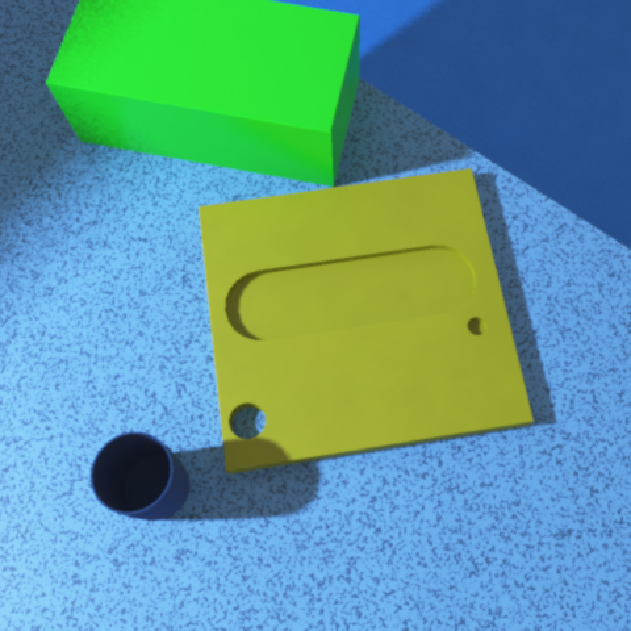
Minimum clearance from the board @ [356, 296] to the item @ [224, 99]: 0.7 cm
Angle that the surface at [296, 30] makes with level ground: 0°
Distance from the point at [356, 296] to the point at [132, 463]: 18.0 cm
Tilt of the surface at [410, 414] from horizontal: 0°
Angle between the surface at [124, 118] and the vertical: 0°
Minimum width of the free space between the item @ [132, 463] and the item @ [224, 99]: 20.8 cm
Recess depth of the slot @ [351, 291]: 0.7 cm
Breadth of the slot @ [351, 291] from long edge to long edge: 5.0 cm
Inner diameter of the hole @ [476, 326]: 1.3 cm
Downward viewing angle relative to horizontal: 70°
